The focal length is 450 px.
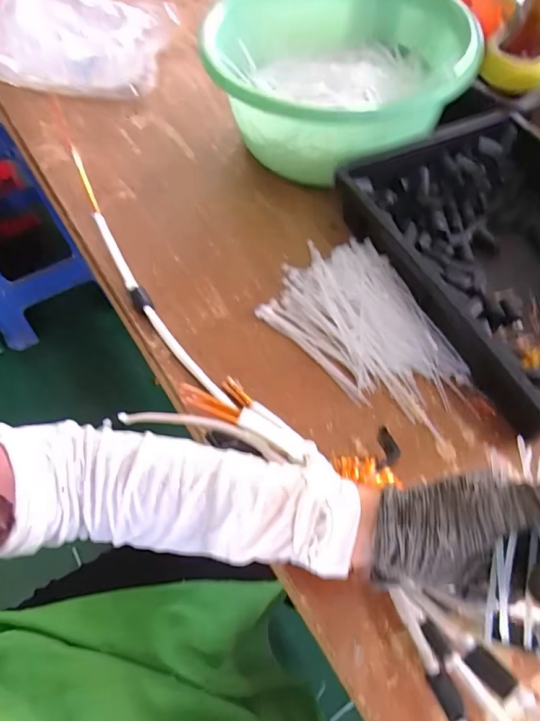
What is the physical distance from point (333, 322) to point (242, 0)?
44.7cm

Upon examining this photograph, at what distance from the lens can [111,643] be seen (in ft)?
1.24

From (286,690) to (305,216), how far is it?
0.59 metres

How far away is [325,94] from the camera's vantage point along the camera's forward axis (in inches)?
24.41

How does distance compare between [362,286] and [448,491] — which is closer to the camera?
[448,491]

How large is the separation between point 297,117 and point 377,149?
10.7 cm

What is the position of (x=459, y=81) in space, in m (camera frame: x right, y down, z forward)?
(0.202, -0.284, 0.526)

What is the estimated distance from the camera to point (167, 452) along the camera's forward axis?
31.1 centimetres

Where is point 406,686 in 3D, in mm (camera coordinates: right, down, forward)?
(99, 236, 289)

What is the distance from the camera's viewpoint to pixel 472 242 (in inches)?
21.21

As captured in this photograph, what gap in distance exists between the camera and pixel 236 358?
0.46 metres

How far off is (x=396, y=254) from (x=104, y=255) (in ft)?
1.04

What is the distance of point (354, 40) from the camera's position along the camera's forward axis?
0.72 meters

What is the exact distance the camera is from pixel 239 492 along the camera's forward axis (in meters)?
0.29

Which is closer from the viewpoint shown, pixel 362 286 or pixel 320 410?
pixel 320 410

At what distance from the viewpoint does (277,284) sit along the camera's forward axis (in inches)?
20.31

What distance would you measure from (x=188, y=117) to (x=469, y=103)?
0.35 meters

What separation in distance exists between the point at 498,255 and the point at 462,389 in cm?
19.6

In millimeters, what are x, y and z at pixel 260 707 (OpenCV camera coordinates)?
(-11, 403, 468)

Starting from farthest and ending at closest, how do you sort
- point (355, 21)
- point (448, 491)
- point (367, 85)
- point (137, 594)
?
point (355, 21)
point (367, 85)
point (137, 594)
point (448, 491)

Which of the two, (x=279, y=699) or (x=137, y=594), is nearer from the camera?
(x=137, y=594)

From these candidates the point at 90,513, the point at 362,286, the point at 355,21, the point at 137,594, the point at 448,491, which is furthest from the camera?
the point at 355,21

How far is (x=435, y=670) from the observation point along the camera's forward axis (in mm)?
259
